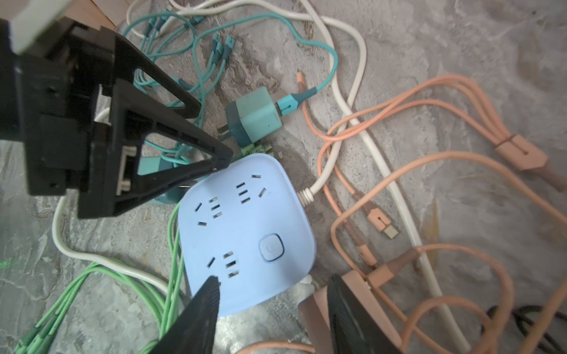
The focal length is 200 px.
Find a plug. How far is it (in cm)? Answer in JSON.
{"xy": [252, 116], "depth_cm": 17.0}
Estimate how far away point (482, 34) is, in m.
0.18
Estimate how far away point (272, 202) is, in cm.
14.6
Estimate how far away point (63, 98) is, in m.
0.08
